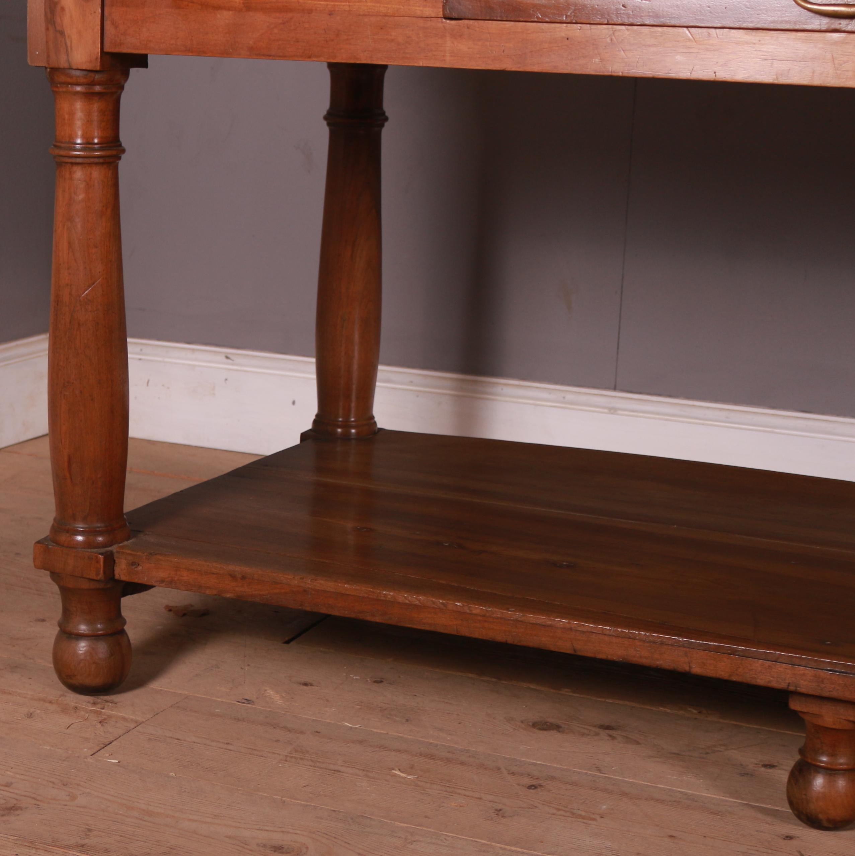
Camera distance of the bun foot seen at (x=91, y=636), in feet? Leave out the unit.
6
Camera distance of the turned table leg seen at (x=86, y=372), in feet? Leave out the unit.
6
Is it the bun foot seen at (x=91, y=636) or the turned table leg seen at (x=86, y=372) that's larger?
turned table leg
Between the bun foot seen at (x=91, y=636) and the turned table leg seen at (x=86, y=372), how far is it, in feet? Leave out the unit.
1
The bun foot seen at (x=91, y=636) less wide than 0.53ft? Answer yes or no.
yes
